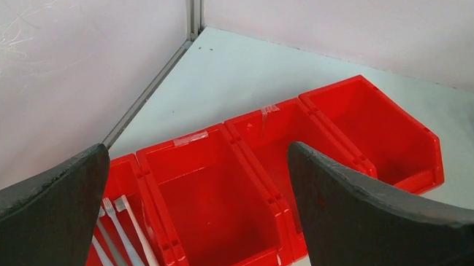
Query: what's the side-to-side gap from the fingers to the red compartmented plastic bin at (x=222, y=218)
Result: 0.030m to the right
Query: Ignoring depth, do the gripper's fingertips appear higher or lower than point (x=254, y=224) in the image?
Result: higher
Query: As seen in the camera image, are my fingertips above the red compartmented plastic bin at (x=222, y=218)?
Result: yes
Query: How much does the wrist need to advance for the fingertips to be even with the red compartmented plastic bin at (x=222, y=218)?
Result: ~0.074m
